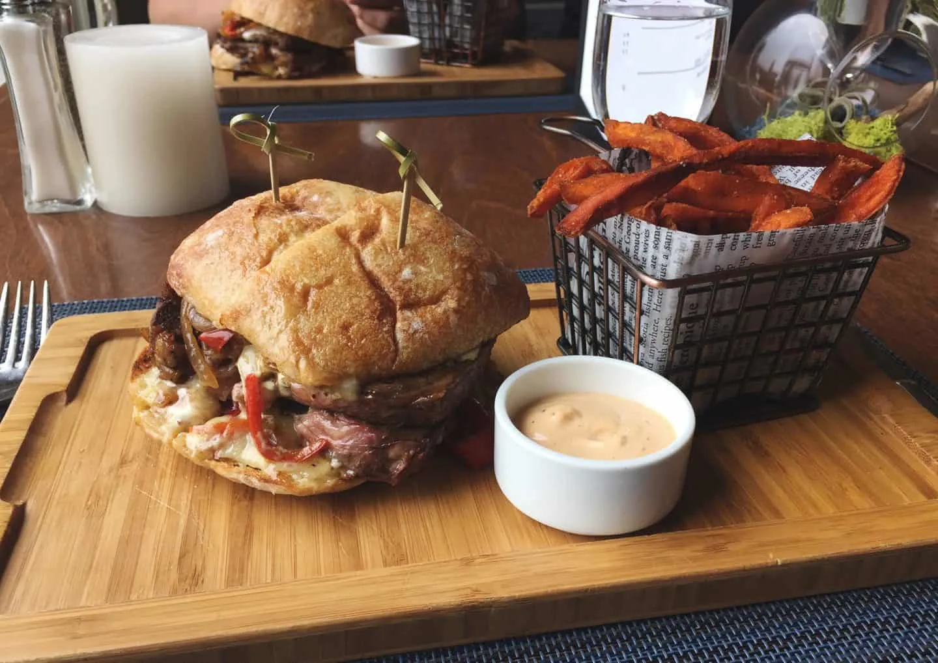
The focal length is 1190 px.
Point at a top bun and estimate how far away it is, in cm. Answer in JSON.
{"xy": [347, 281], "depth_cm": 38.8}
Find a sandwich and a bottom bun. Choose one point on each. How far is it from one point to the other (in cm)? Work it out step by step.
Sandwich: pixel (321, 338), depth ≈ 37.8 cm
Bottom bun: pixel (217, 447), depth ≈ 39.7 cm
Difference across the image ≈ 5.2 cm
Depth difference = 39.7 − 37.8 = 1.9 cm
Total distance = √(difference across the image² + depth difference²) = √(5.2² + 1.9²) = 5.5 cm
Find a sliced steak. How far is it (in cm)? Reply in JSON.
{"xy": [405, 394], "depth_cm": 38.8}
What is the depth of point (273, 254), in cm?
39.6
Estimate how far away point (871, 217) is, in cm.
40.7
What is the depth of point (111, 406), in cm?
44.2
